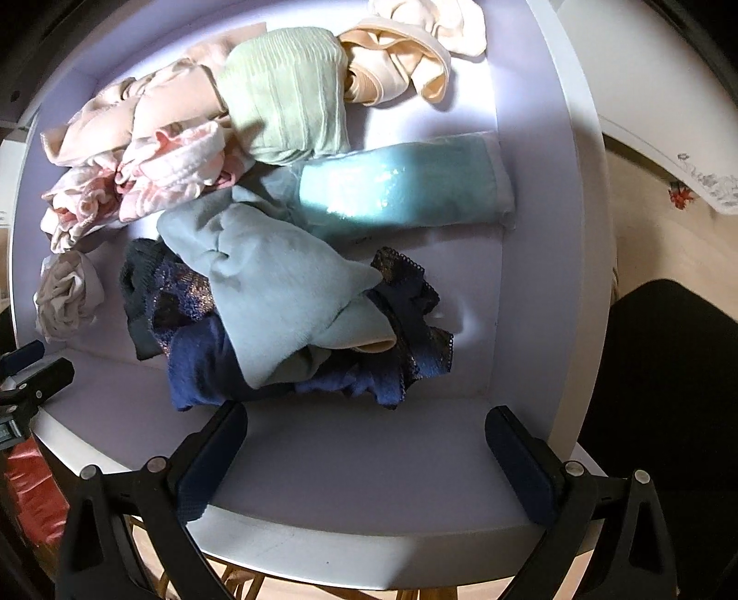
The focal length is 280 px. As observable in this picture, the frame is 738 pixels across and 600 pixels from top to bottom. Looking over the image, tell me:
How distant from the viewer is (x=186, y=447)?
0.230 feet

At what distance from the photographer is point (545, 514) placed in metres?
0.054

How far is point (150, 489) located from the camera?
0.049m

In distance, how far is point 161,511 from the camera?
0.043m

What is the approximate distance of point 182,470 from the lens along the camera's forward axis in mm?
60

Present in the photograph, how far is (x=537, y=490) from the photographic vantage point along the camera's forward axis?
61 millimetres

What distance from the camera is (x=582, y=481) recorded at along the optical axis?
0.054 meters

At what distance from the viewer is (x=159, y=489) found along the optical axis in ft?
0.164
